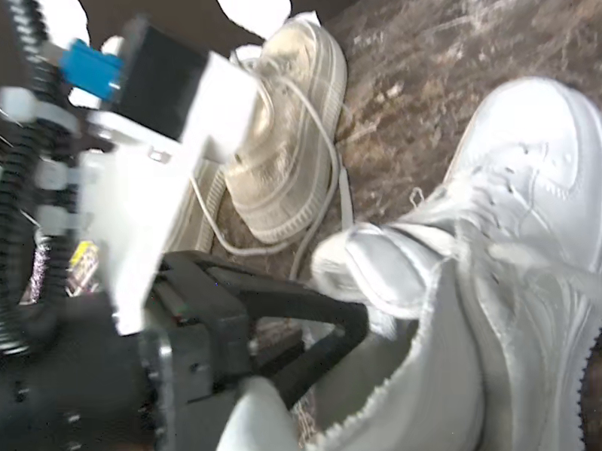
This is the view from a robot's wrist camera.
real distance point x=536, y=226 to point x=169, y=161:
162 millimetres
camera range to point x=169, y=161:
160 millimetres
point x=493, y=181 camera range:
255 millimetres
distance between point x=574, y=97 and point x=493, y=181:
70 millimetres
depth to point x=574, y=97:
281 millimetres
